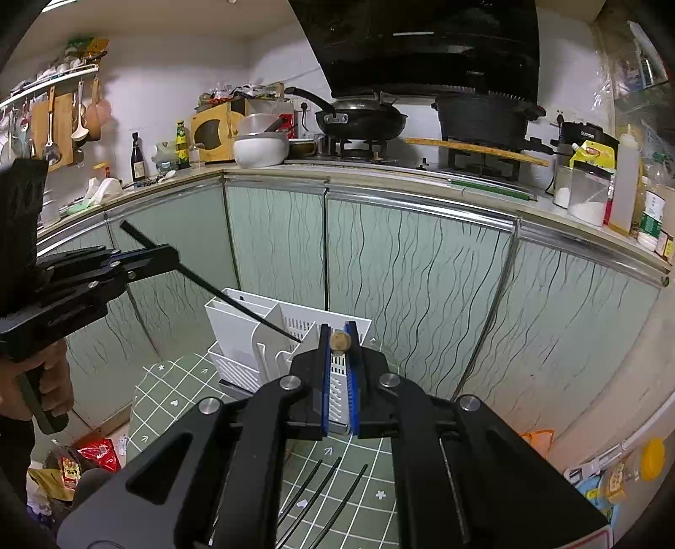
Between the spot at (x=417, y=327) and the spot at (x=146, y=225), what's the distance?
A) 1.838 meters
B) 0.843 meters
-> B) 0.843 meters
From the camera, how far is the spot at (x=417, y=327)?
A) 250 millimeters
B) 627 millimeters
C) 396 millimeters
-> B) 627 millimeters
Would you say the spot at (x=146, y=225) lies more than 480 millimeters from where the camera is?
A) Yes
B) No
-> A) Yes
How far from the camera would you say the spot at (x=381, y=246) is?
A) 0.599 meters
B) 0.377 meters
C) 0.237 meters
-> A) 0.599 meters
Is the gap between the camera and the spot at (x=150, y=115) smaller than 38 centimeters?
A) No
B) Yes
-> A) No
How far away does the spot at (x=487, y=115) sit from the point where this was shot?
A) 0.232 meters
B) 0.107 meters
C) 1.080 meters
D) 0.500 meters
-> D) 0.500 meters
